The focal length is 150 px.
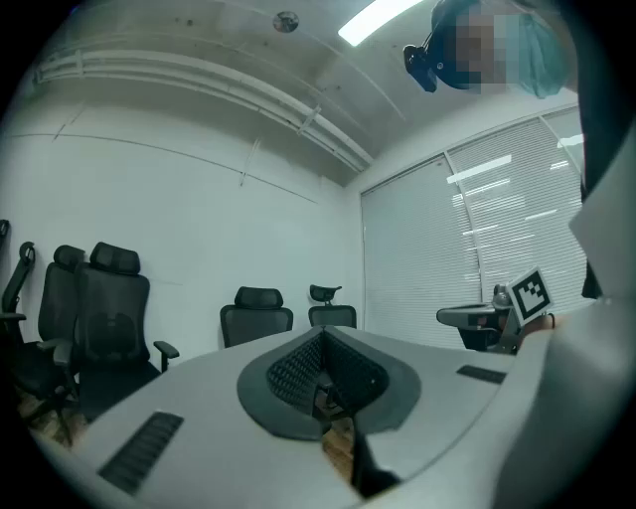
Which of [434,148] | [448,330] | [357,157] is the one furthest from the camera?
[357,157]

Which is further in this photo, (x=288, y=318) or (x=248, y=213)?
(x=248, y=213)

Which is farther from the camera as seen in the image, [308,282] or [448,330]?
[308,282]

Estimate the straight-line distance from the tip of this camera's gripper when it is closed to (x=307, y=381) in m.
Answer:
0.045

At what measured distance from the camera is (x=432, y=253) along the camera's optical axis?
1103 millimetres

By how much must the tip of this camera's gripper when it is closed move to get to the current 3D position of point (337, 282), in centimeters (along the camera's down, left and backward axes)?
(28.0, -19.3, -158.5)

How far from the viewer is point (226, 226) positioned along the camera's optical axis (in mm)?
1086

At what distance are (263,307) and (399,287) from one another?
3.875ft

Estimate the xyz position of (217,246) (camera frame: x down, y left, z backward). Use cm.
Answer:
(-5.9, 78.5, -102.0)

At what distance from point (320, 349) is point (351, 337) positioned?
0.088 ft

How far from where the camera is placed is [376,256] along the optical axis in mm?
1537

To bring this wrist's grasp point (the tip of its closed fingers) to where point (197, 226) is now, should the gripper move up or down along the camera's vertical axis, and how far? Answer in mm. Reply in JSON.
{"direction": "up", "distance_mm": 262}

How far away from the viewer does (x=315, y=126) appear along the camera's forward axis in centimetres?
130.5

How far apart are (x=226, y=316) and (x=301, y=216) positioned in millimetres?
1164

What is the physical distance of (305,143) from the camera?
185.2 cm

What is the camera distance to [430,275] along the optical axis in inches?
42.74

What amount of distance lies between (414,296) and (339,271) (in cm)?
85.4

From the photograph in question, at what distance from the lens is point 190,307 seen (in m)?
0.821

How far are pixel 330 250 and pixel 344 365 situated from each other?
165.2 cm

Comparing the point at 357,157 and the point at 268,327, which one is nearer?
the point at 268,327

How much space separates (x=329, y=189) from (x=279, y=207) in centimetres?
83.6

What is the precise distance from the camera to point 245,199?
4.013 feet

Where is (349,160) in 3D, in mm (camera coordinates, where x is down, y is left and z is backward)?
(-1184, -373, -1712)

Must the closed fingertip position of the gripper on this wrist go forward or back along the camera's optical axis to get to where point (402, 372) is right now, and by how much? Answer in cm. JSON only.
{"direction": "back", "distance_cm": 6.0}

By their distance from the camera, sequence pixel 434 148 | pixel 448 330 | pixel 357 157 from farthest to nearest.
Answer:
pixel 357 157, pixel 434 148, pixel 448 330

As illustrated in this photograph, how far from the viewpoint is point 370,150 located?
181.8 cm

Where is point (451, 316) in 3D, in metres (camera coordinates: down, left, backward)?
(0.110, -0.229, -0.201)
